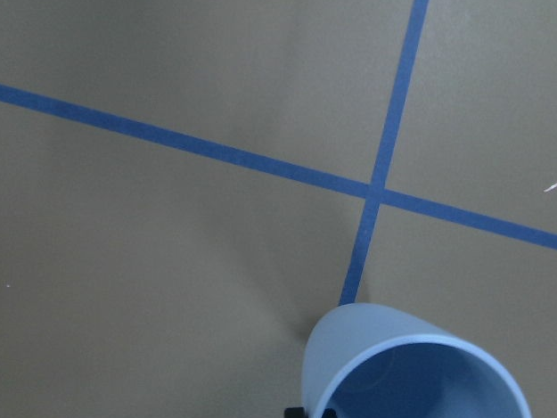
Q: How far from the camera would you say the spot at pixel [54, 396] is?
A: Approximately 25.5 cm
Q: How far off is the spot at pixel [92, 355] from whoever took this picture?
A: Approximately 25.6 cm
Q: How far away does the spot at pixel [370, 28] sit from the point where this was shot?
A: Approximately 26.7 cm
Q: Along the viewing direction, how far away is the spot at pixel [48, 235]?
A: Approximately 25.3 cm
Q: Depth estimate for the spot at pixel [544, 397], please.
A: Approximately 28.0 cm
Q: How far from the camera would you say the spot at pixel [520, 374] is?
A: Approximately 27.8 cm
